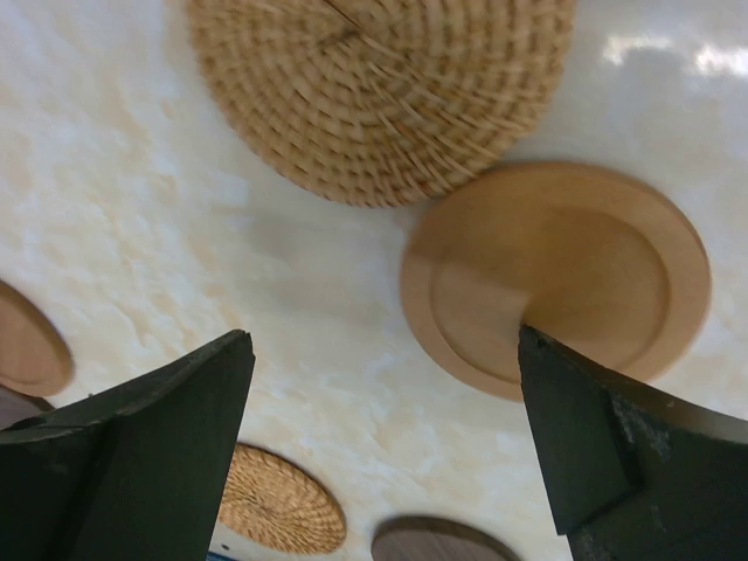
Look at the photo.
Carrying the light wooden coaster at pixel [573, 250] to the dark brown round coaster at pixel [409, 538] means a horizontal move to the left in the frame.
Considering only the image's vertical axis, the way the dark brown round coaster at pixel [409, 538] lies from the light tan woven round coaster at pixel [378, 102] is down.
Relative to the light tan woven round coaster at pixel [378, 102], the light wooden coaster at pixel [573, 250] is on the right in the image.
